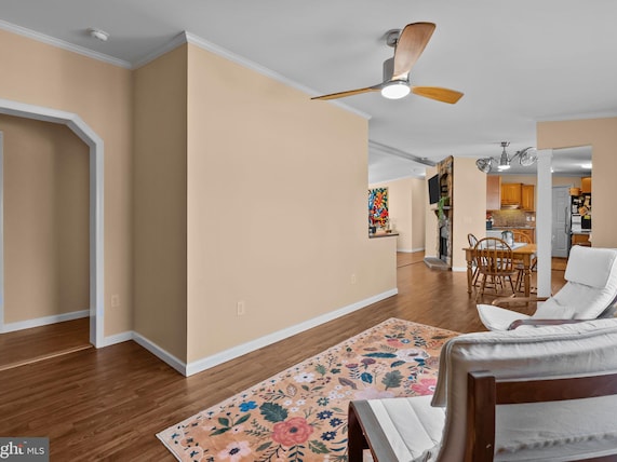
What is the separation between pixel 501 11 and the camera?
2.21 m

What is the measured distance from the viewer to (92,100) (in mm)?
3045

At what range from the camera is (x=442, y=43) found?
8.69ft

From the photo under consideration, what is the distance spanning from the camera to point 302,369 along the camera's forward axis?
2728mm

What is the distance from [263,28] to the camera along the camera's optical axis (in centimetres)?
252

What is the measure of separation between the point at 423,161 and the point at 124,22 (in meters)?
6.80

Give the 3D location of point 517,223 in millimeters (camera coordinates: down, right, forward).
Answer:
(-195, 5829, 9448)

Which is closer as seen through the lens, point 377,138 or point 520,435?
point 520,435

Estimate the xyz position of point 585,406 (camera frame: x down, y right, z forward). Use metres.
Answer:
(0.43, 0.68, 0.82)

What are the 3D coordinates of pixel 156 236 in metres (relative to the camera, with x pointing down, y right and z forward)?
(0.05, -1.32, 3.04)

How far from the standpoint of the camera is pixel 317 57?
116 inches

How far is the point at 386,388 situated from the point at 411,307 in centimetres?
223

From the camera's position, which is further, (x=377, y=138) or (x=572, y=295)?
(x=377, y=138)

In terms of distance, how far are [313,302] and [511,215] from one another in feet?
26.6

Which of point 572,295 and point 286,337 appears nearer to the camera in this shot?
point 572,295

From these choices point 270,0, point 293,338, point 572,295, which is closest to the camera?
point 270,0

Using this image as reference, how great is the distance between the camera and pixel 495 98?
3.86m

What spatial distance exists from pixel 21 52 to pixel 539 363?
3.65 meters

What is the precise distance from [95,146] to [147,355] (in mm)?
1884

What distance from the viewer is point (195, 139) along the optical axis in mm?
2709

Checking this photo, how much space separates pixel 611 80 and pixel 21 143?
5986 mm

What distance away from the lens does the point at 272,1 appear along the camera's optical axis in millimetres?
2187

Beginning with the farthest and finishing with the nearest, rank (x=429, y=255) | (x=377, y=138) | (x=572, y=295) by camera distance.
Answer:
(x=429, y=255) → (x=377, y=138) → (x=572, y=295)
